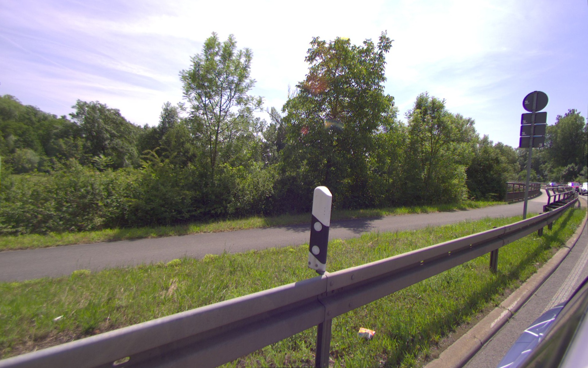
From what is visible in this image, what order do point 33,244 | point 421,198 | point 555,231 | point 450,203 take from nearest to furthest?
point 33,244 < point 555,231 < point 450,203 < point 421,198

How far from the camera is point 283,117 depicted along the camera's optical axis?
13261mm

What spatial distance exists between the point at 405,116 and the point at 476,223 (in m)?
9.31

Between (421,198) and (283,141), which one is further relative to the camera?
(421,198)

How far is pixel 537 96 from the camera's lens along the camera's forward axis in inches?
347

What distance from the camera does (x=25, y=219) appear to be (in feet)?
25.5

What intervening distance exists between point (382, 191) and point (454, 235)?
247 inches

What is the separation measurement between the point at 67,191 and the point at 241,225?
4.96 metres

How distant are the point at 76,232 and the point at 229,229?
4.02 m

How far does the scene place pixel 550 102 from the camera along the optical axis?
8.80 meters

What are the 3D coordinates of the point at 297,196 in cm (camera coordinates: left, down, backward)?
(-32, 64, -1246)

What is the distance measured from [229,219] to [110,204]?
3480 mm

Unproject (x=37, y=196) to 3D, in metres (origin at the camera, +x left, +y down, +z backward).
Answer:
(7.19, 0.44, -8.68)

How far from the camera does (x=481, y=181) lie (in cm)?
4761

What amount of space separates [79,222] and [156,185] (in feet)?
7.51

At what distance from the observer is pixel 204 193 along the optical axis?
996 cm

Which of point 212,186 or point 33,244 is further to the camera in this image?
point 212,186

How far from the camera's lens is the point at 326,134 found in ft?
35.2

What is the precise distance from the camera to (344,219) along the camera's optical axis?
33.9 ft

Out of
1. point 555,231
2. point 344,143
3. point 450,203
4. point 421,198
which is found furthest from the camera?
point 421,198

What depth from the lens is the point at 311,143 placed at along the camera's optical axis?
1098cm

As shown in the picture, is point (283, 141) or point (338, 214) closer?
point (338, 214)

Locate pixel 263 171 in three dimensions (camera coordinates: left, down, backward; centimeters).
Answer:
(104, -33, -1181)
